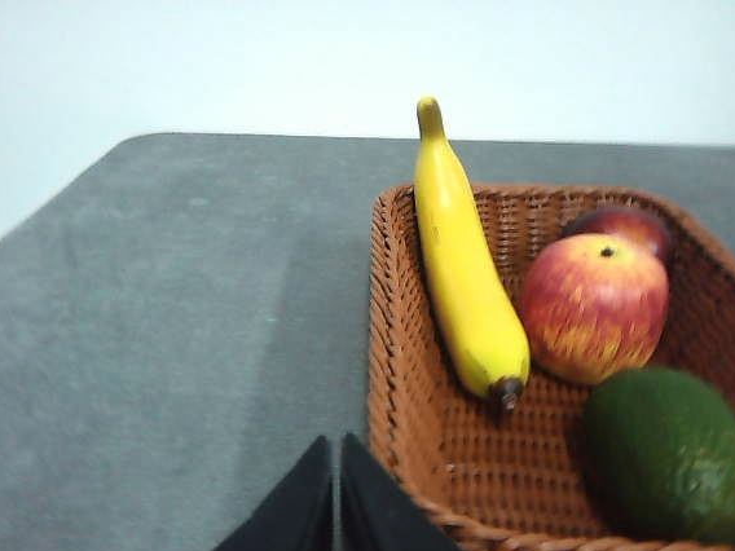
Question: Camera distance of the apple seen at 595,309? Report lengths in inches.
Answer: It's roughly 10.9in from the lens.

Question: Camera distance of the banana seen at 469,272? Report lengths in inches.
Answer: It's roughly 12.6in from the lens.

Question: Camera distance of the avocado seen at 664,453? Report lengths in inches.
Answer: It's roughly 8.3in from the lens.

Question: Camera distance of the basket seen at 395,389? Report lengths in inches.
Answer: It's roughly 8.9in from the lens.

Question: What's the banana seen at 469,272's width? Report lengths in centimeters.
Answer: 3.9cm or so.

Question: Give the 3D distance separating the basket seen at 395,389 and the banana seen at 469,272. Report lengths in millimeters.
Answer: Somewhere around 118mm.

